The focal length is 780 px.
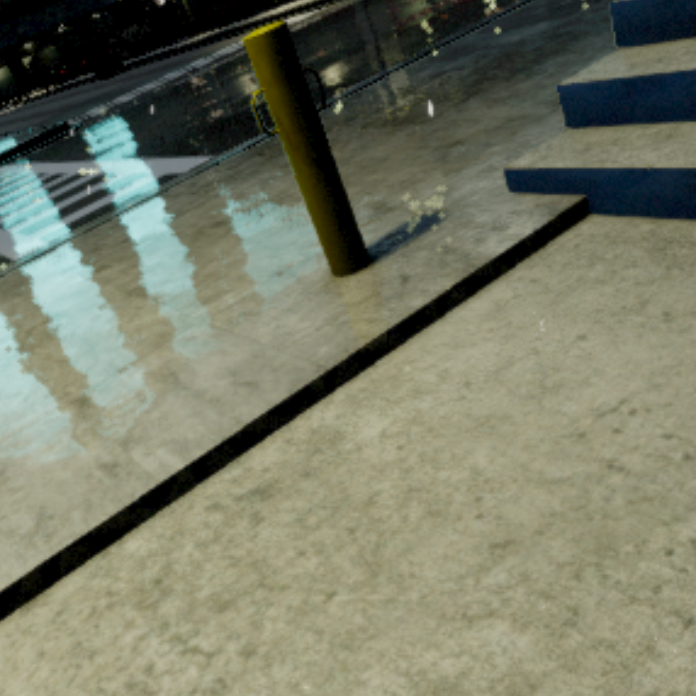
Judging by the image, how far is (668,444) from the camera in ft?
7.38

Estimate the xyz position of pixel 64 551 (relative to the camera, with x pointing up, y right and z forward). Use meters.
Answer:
(-0.72, -1.00, 2.67)

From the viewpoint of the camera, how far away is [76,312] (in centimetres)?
518

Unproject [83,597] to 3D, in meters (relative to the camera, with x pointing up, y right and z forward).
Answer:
(-0.85, -0.89, 2.54)

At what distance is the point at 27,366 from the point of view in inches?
179

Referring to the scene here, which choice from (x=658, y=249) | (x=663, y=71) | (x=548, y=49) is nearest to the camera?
(x=658, y=249)

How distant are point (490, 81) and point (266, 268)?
131 inches

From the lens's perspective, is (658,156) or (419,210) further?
(419,210)

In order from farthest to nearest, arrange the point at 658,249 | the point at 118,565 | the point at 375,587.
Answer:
the point at 658,249 > the point at 118,565 > the point at 375,587

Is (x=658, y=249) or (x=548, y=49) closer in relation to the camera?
(x=658, y=249)

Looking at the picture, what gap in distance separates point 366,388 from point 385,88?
19.4ft

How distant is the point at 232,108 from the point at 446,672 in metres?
13.1

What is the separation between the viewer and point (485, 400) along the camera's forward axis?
2768 mm

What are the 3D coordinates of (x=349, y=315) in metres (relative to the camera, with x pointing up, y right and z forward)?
(0.14, 0.00, 3.57)

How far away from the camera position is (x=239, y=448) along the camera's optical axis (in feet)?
9.83

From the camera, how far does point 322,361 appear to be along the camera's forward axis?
3.25 m

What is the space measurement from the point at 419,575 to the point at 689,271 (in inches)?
68.0

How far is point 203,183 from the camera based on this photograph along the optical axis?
7451 millimetres

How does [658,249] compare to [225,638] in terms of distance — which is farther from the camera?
[658,249]

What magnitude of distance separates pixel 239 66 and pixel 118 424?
18.6 metres

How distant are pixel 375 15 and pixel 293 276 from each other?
1629 cm

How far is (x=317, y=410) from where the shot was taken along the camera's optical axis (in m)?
3.12

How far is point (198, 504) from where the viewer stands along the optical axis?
9.19ft
